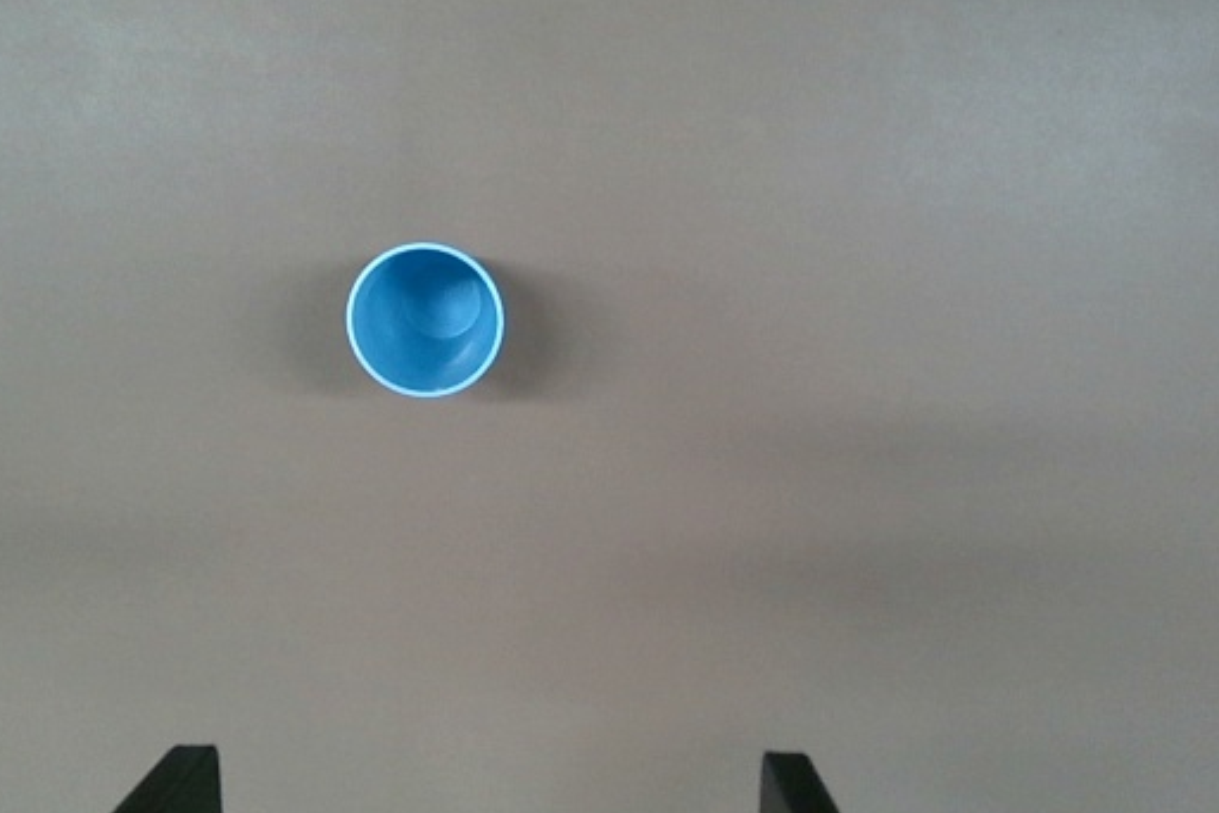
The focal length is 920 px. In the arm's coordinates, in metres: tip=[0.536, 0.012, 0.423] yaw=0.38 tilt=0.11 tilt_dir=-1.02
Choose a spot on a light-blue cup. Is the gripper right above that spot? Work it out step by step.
Light-blue cup: pixel (424, 303)
Spot straight below the gripper: (522, 381)
Error right in the image ~ -0.059 m
Error up in the image ~ 0.051 m
Image right, in the arm's axes = (cos(yaw), sin(yaw)) = (cos(0.38), sin(0.38)) = (0.929, 0.371)
Image up, in the arm's axes = (-sin(yaw), cos(yaw)) = (-0.371, 0.929)
Move = error right * image right + error up * image up = -0.059 * (0.929, 0.371) + 0.051 * (-0.371, 0.929) = (-0.074, 0.025) m
Goal = tip + move = (0.536, 0.012) + (-0.074, 0.025) = (0.462, 0.037) m
Length of the move = sqrt((-0.074)**2 + 0.025**2) = 0.078 m
Lined up (within 0.02 m)? 0.078 >= 0.02, so no
